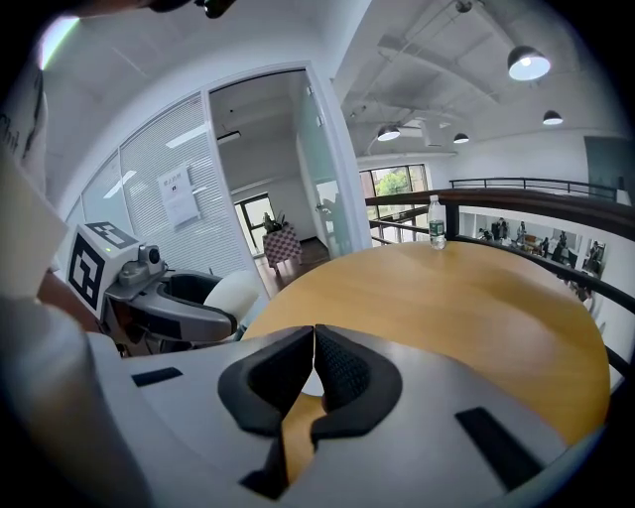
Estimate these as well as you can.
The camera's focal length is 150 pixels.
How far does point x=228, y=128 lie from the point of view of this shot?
approx. 8 feet
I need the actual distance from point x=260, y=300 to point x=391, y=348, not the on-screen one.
approx. 5 feet
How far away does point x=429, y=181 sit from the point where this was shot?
approx. 16 feet
